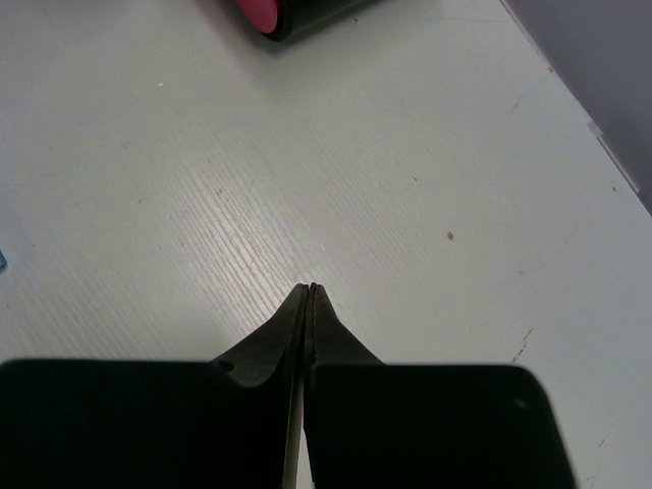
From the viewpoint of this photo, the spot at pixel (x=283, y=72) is 319 mm away.
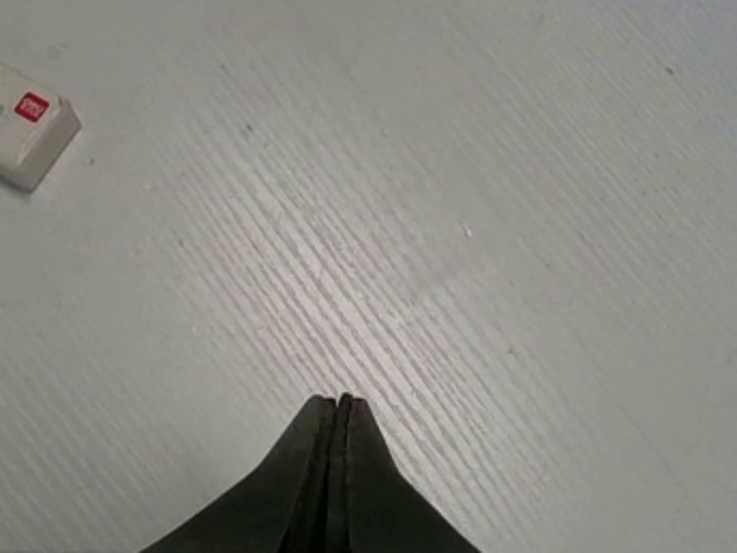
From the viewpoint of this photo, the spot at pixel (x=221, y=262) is 280 mm away.
